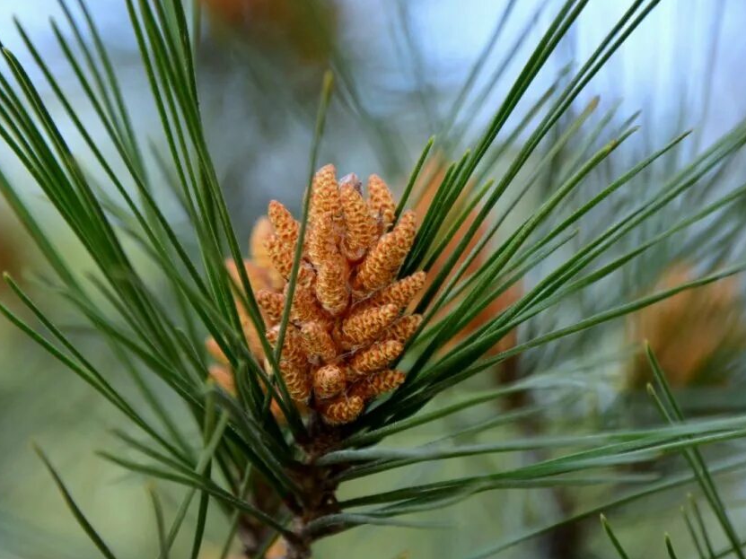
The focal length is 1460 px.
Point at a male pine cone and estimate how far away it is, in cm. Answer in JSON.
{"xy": [338, 294], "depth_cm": 22.5}
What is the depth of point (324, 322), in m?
0.227
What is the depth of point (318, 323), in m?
0.224
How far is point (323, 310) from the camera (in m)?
0.228
